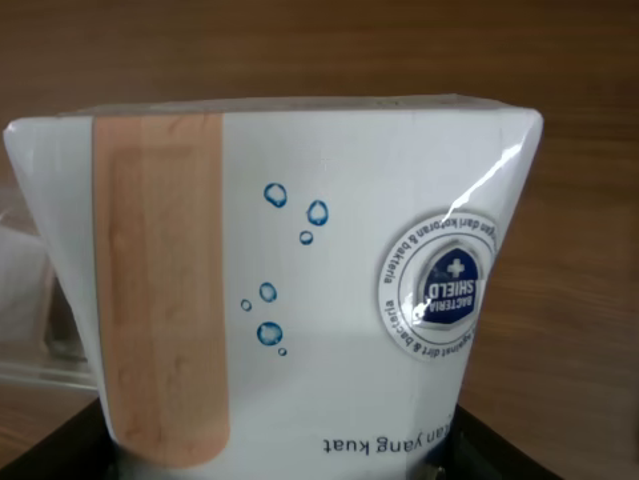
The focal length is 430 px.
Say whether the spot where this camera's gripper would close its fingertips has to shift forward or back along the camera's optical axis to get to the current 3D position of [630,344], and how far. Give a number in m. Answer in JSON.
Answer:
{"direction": "forward", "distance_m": 0.204}

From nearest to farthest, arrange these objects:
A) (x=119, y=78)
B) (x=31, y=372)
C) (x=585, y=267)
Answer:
(x=585, y=267) → (x=31, y=372) → (x=119, y=78)

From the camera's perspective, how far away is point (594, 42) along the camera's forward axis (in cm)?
34.8

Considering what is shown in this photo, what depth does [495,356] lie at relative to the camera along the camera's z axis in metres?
0.308

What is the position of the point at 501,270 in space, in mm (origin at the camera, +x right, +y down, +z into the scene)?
(130, 22, 321)

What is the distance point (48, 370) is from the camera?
35.8 centimetres

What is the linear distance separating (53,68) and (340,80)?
30.8 centimetres

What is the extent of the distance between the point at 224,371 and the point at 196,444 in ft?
0.043

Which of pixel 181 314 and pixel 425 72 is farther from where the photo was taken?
pixel 425 72

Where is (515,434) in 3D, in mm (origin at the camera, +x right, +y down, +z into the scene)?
(129, 128, 296)

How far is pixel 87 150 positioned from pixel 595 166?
0.359 metres

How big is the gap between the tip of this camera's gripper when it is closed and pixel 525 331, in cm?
26.3

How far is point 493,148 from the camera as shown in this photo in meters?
0.056

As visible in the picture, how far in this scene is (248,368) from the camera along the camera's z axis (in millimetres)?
60

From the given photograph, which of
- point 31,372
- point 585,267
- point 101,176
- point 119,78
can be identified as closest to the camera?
point 101,176

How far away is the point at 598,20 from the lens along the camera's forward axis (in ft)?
1.155

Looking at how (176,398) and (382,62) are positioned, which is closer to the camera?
(176,398)

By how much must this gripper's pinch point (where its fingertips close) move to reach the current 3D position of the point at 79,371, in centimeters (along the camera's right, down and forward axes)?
(-19.8, 7.8, 25.8)

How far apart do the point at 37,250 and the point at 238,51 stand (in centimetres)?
26.7

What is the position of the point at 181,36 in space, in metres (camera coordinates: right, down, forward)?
(-0.136, -0.201, 0.415)

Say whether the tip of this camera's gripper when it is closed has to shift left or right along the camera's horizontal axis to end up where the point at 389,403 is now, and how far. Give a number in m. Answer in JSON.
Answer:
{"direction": "right", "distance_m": 0.018}

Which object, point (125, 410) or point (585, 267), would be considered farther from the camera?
point (585, 267)

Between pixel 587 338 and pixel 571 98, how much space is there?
0.178 metres

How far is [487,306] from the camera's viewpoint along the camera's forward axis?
0.318 metres

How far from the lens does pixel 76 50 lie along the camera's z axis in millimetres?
434

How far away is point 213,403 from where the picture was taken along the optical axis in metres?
0.062

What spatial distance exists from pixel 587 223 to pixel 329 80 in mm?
229
